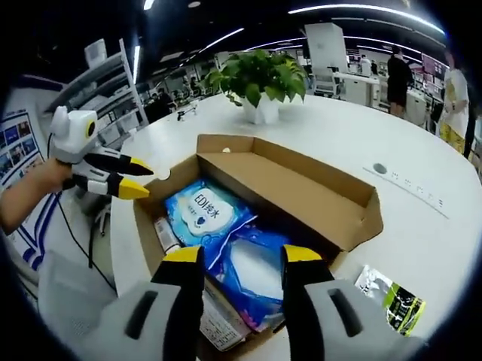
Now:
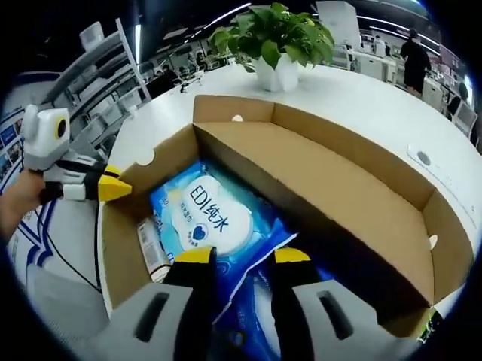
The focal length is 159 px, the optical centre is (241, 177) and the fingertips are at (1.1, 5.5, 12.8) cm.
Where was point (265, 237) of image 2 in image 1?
[240, 218]
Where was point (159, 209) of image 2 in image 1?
[171, 210]
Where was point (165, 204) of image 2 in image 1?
[176, 207]
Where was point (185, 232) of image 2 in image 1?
[192, 221]
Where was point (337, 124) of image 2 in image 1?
[299, 153]
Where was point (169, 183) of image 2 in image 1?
[178, 193]
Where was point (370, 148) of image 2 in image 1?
[324, 169]
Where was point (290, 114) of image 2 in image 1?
[265, 146]
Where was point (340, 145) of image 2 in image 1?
[301, 167]
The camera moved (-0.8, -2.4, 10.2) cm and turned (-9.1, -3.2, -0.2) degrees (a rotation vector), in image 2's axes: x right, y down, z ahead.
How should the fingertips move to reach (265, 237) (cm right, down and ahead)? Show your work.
In image 1: (240, 218)
Lens distortion: small
With the camera's turn undone = (240, 218) rotated by (9.1, 3.2, 0.2) degrees = (249, 192)
Shift in y = 192 − 237 = -45 px
Pixels from centre = 192 − 177 = 15 px
Depth = (focal length × move down − pixels from centre × move ahead) ÷ shift = (159 × (-2.4) − 15 × 10.2) ÷ (-45) = (-381.6 − 153) ÷ (-45) = -534.6 ÷ (-45) = 11.9 cm
Right of the camera ≈ 1.9 cm
Down from the camera ≈ 4.7 cm
From the fingertips = (right, down, depth) − fingertips = (1.9, 4.7, 11.9) − (1.1, 5.5, 12.8) = (0.8, -0.8, -0.9) cm
Between the fingers? yes
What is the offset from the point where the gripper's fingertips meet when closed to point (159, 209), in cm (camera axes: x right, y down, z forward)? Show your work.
In image 1: (171, 210)
Lens distortion: noticeable, but triangulation still works here
With the camera's turn undone = (171, 210) rotated by (9.1, 3.2, 0.2) degrees = (183, 184)
Shift in y = 184 − 209 = -25 px
Pixels from centre = 184 − 177 = 7 px
Depth = (focal length × move down − pixels from centre × move ahead) ÷ shift = (159 × (-2.4) − 7 × 10.2) ÷ (-25) = (-381.6 − 71.4) ÷ (-25) = -453 ÷ (-25) = 18.1 cm
Right of the camera ≈ -10.5 cm
Down from the camera ≈ 4.1 cm
From the fingertips = (right, down, depth) − fingertips = (-10.5, 4.1, 18.1) − (1.1, 5.5, 12.8) = (-11.6, -1.4, 5.3) cm
Between the fingers? no
